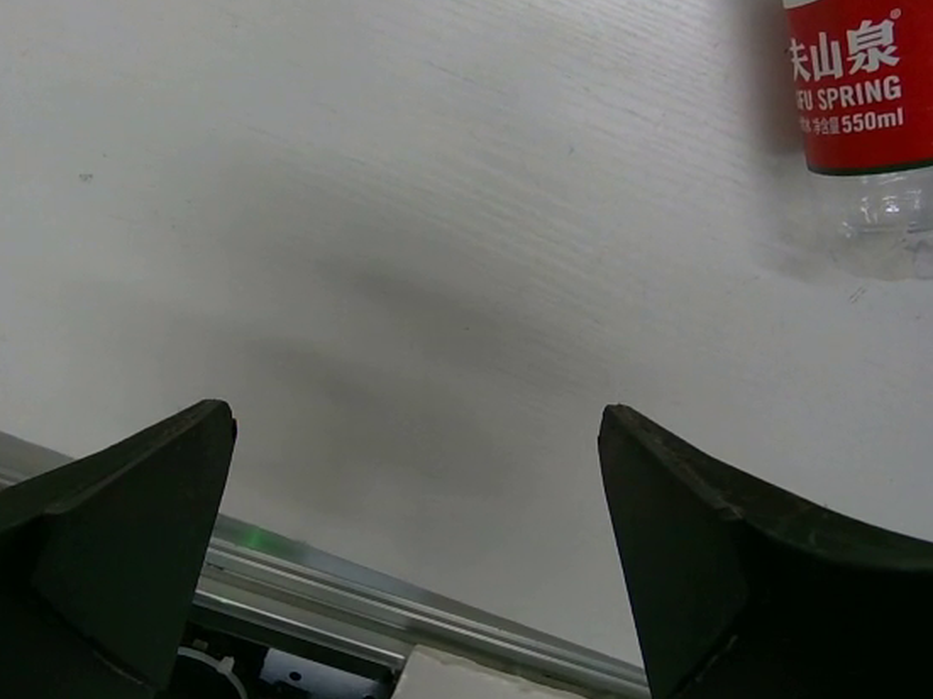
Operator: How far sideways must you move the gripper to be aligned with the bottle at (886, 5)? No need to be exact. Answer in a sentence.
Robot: Lining my fingers up with the bottle at (886, 5) takes a sideways move of 121 millimetres right.
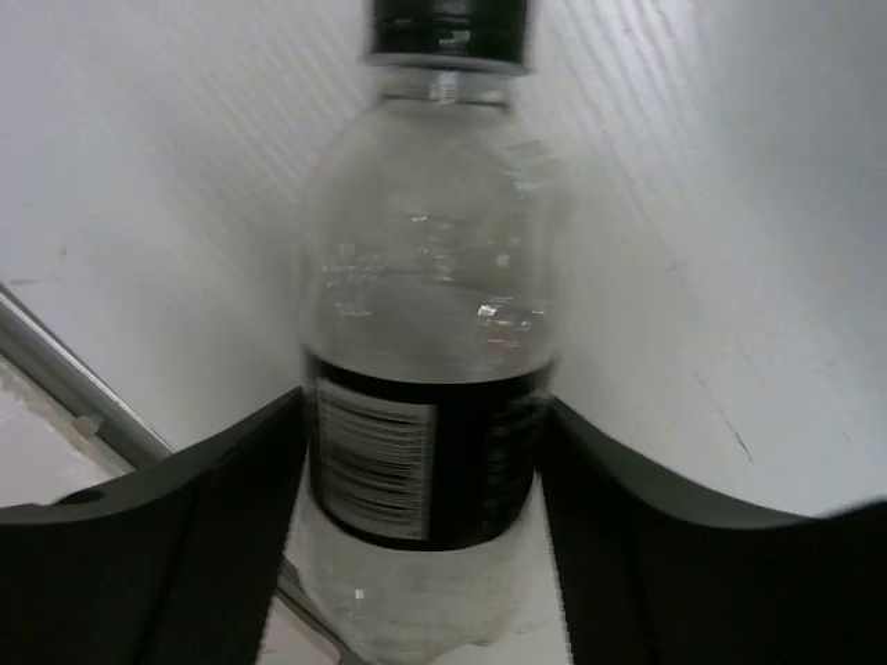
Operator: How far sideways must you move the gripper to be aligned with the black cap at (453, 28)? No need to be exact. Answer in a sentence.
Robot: Lining my fingers up with the black cap at (453, 28) takes a sideways move of 8 millimetres right.
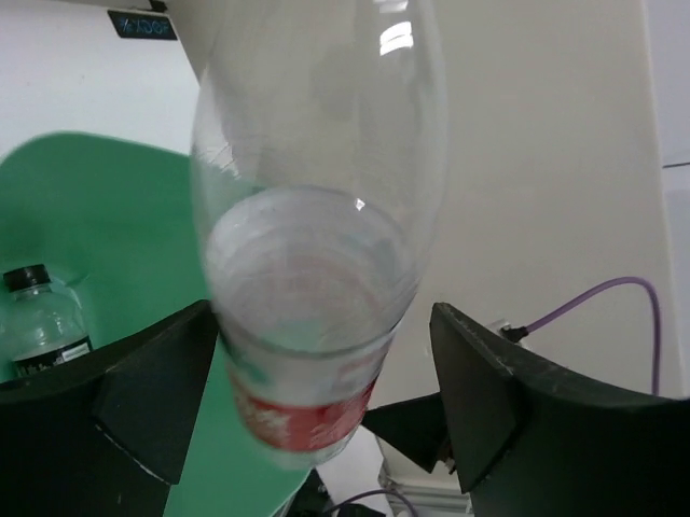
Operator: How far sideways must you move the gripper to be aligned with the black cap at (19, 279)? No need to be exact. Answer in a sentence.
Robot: Lining my fingers up with the black cap at (19, 279) takes a sideways move of 256 millimetres left.
